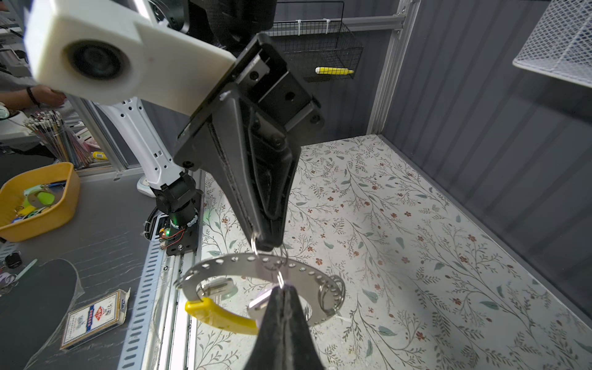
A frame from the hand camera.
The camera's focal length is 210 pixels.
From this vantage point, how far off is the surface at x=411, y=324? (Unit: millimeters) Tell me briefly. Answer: The surface at x=411, y=324 is at a depth of 390 mm.
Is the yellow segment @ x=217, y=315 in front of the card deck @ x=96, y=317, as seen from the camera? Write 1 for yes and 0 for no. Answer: 1
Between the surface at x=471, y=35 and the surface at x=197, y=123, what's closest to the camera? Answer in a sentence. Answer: Between the surface at x=471, y=35 and the surface at x=197, y=123, the one that comes first in depth is the surface at x=197, y=123.
